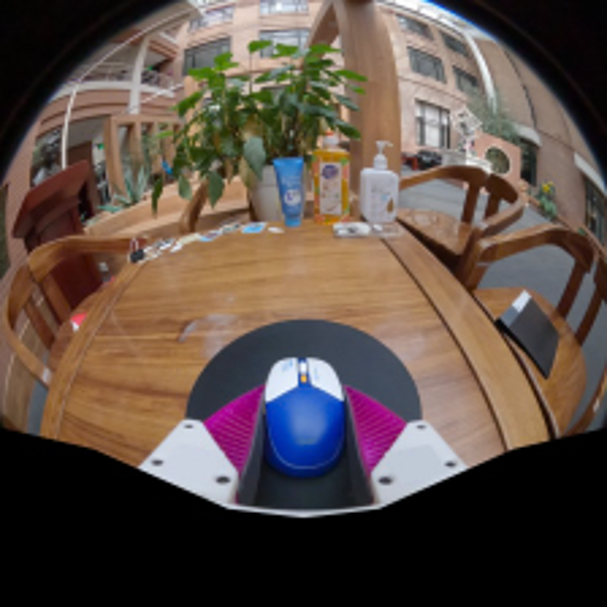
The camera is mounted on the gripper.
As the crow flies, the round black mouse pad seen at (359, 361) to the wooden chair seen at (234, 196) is 1665 mm.
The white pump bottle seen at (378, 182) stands 139 mm high.
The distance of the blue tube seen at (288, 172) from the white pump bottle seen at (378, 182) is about 198 mm.
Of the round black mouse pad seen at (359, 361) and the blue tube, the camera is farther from the blue tube.
